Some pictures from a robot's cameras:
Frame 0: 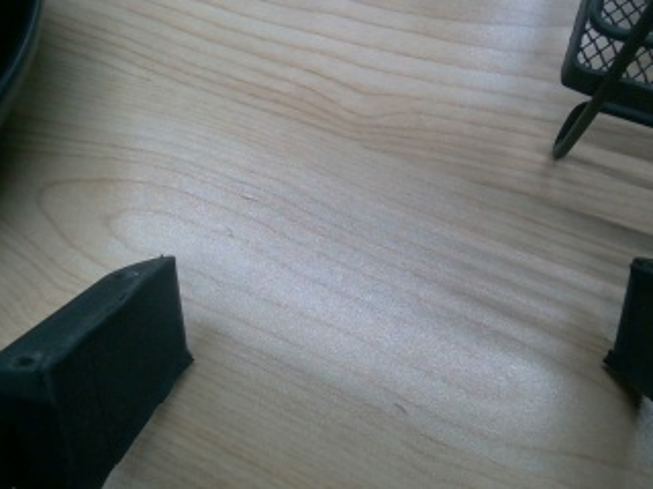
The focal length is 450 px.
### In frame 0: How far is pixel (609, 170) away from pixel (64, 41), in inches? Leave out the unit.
7

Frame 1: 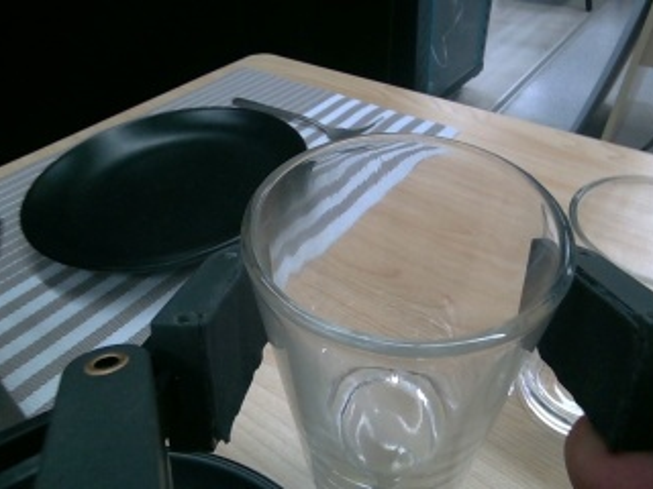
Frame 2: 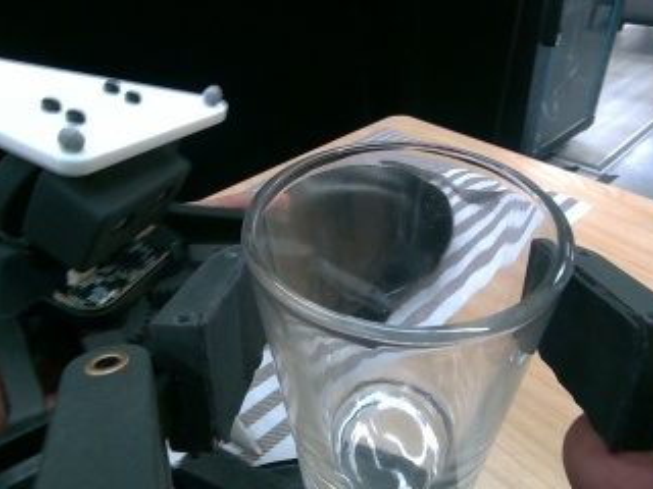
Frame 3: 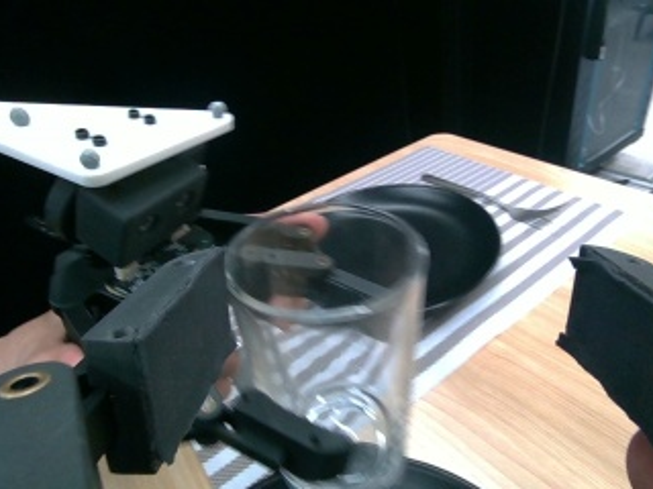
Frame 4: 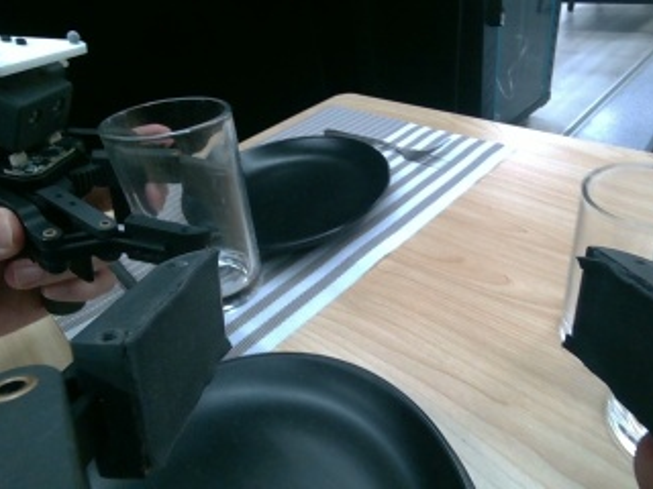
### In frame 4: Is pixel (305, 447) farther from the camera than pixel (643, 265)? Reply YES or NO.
YES

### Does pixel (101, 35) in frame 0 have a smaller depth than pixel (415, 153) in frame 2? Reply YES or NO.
NO

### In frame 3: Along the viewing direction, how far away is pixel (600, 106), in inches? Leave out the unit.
60

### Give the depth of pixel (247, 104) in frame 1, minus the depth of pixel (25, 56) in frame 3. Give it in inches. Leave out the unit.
-17

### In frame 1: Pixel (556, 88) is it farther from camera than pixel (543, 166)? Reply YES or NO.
YES

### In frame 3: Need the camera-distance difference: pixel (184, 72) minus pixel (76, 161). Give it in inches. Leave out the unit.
37

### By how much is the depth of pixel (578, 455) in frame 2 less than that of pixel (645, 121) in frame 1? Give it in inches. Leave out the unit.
59

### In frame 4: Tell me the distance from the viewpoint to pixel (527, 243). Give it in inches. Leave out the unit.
14

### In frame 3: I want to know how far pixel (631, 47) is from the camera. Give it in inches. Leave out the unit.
58

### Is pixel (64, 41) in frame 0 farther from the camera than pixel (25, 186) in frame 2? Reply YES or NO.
YES

